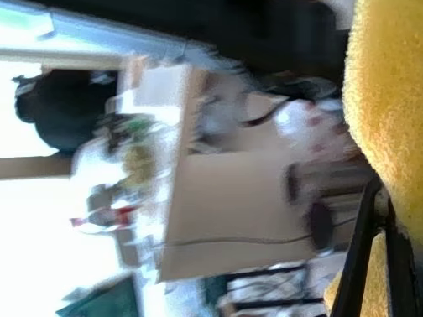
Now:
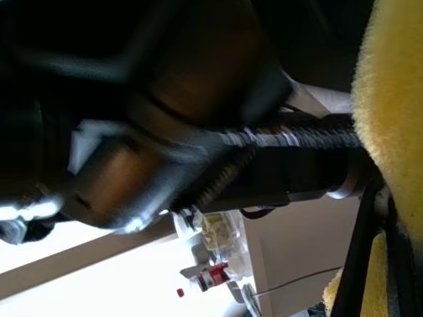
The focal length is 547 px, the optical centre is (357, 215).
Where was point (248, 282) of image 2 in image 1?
[154, 231]
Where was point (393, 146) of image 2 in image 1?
moved
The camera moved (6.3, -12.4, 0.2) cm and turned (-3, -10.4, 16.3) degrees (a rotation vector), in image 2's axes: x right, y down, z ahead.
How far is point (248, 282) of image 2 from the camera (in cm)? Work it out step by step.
Match in image 1: (154, 231)
Lens distortion: small
Corrected for the turn = (154, 231) rotated by (3, 10.4, -16.3) degrees = (268, 243)
Shift in y = 243 − 282 = -39 px
Pixels from centre = 243 − 215 = 28 px
Depth = (focal length × move down − pixels from centre × move ahead) / shift = (547 × (-12.4) − 28 × 0.2) / (-39) = (-6782.8 − 5.6) / (-39) = -6788.4 / (-39) = 174.1 cm
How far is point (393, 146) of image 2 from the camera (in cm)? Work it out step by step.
Match in image 1: it moved, so can't triangulate
Depth ≈ 9.6 cm
